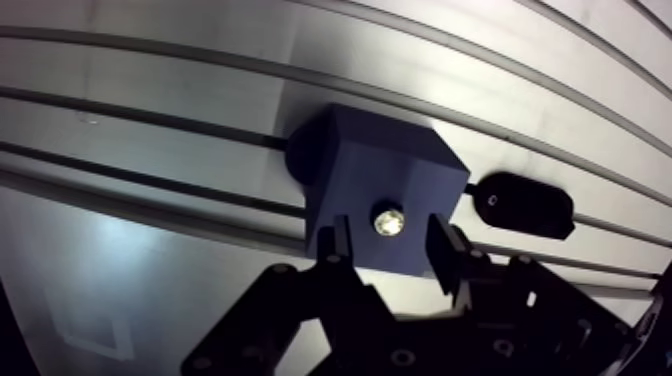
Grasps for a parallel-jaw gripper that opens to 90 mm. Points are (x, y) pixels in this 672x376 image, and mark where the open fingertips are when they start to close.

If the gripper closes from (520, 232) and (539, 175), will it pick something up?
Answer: Yes

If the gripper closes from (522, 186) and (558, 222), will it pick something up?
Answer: No

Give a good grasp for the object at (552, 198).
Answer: [[515, 240], [544, 166]]

